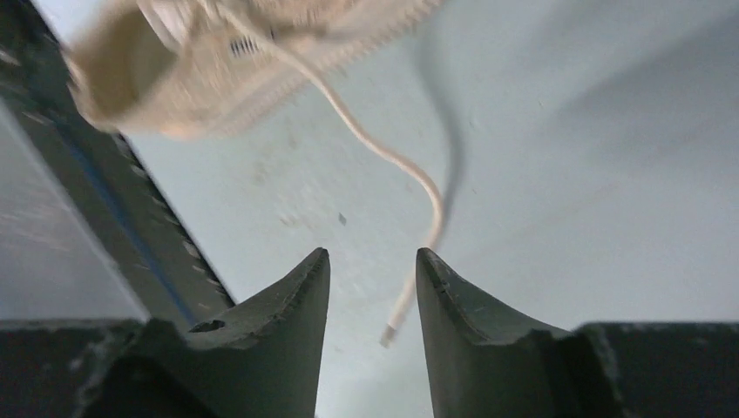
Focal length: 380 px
**Question:** How far is the shoe seen at x=175, y=77 laterally from where the fingertips are? (Unit: centimeters) No need to be exact.
**Answer:** 9cm to the left

**Question:** Robot, how far forward along the gripper's axis is the shoe seen at x=175, y=77 from your fingertips? (Unit: centimeters) No need to be exact.
**Answer:** 8cm

